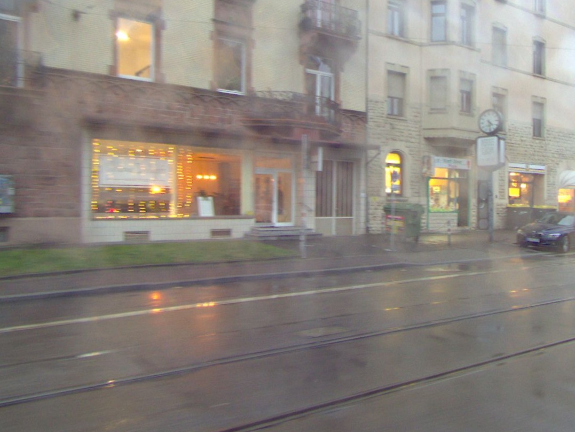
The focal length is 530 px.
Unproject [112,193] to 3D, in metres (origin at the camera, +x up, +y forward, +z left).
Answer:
(0.68, 16.83, 5.50)

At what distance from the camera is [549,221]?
19220 millimetres

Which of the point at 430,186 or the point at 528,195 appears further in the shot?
the point at 528,195

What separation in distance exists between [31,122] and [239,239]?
6.79 m

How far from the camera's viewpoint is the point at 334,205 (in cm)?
2209

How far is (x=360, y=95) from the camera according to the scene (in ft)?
73.4

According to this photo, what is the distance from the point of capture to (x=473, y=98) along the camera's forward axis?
24.9 meters

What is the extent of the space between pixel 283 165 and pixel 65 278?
12973 mm

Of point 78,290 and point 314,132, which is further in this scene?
point 314,132

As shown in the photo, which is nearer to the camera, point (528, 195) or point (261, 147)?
point (261, 147)

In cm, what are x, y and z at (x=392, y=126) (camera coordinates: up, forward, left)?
(386, 2342, -473)

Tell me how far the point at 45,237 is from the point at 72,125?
3.28 m

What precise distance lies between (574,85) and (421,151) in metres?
14.9

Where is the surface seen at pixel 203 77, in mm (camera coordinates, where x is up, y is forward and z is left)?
(4668, 18367, 2907)

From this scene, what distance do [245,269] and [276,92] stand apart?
998 cm

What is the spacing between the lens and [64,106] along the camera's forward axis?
16.0 metres

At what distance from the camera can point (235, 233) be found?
63.2ft

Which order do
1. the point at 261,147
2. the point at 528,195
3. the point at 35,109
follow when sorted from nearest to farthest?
the point at 35,109, the point at 261,147, the point at 528,195

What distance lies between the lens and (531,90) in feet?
96.8

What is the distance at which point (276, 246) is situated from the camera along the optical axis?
14.8 metres

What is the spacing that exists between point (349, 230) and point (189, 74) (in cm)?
920

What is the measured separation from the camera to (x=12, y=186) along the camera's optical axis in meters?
15.3

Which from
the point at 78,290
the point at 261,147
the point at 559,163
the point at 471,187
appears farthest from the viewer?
the point at 559,163
